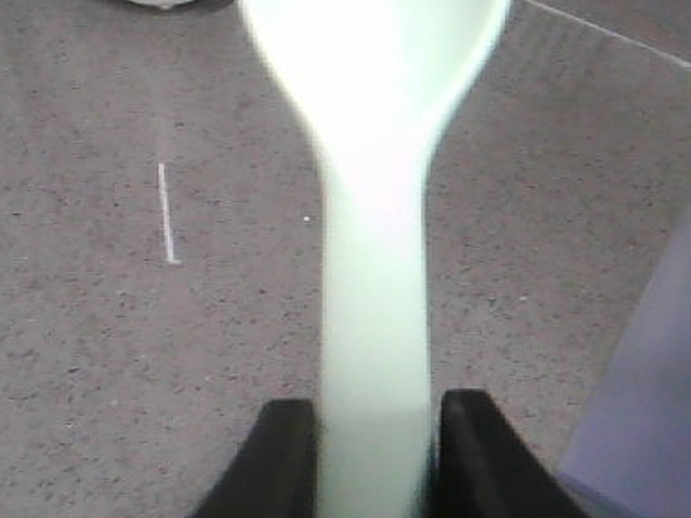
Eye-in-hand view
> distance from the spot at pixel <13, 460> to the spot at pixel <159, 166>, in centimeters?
25.0 cm.
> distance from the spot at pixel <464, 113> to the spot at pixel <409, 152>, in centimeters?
63.7 cm.
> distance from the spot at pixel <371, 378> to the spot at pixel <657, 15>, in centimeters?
85.2 cm.
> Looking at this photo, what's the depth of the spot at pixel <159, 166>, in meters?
0.682 m.
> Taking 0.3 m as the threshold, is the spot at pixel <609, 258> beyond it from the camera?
Yep.
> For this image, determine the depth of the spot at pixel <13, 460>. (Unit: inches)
20.3 in.
